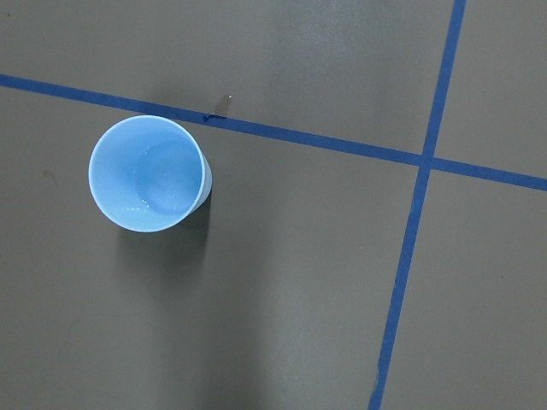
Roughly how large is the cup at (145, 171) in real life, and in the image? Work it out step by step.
True size ≈ 8.8 cm
Edge pixels: (117, 123), (175, 223)
Size in pixels = √((175 - 117)² + (223 - 123)²) = 116 px
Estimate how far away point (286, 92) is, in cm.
33.5
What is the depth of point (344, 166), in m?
0.336
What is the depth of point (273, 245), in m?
0.340
